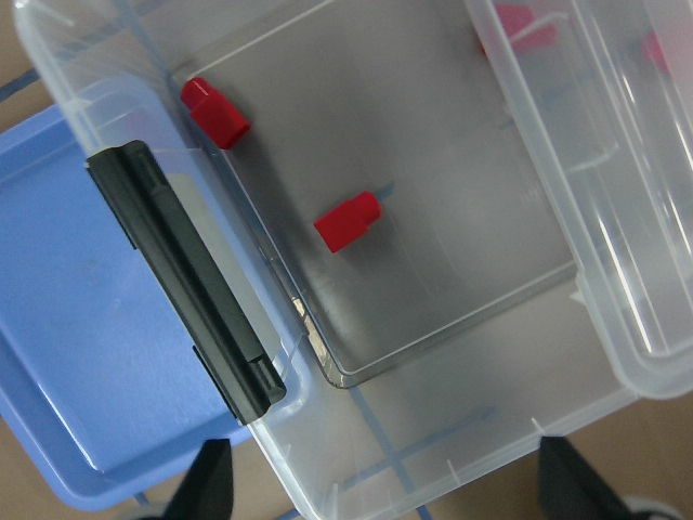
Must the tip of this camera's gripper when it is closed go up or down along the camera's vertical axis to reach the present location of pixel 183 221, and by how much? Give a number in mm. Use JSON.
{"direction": "up", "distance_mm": 81}

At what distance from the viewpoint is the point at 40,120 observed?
1.364 ft

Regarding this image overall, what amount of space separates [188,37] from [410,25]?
0.192 m

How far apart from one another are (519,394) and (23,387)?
0.472 meters

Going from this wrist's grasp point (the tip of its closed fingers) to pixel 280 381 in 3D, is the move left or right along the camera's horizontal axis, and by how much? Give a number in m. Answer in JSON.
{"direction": "left", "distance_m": 0.055}

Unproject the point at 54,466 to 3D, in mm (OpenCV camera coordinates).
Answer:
(-274, 191, 461)

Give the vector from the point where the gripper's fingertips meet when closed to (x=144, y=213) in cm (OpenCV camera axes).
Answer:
(-12.8, -8.4, 12.2)

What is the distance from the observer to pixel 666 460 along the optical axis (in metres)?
0.515

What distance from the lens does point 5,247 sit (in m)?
0.453

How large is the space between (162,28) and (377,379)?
370mm

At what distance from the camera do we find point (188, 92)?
0.410 metres

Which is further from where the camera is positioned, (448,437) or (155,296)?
(448,437)

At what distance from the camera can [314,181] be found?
17.85 inches

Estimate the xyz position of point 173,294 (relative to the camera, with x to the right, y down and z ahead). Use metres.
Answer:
(-0.102, 0.020, 0.289)

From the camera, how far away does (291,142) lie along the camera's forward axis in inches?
17.59

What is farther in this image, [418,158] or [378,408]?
[378,408]

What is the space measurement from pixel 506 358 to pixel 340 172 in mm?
240

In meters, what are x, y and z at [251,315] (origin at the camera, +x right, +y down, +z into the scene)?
(-0.068, 0.039, 0.344)

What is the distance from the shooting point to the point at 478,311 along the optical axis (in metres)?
0.480

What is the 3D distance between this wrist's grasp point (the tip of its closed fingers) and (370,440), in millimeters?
356

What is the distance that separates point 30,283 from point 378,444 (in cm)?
36.2

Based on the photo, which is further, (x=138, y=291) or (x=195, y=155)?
(x=138, y=291)

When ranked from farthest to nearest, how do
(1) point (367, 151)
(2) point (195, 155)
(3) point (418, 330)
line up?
(3) point (418, 330) → (1) point (367, 151) → (2) point (195, 155)

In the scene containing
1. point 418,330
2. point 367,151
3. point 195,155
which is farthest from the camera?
point 418,330

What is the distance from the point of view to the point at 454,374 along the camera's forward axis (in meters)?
0.489

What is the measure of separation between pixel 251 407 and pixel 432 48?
335 mm

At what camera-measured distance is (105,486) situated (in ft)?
1.553
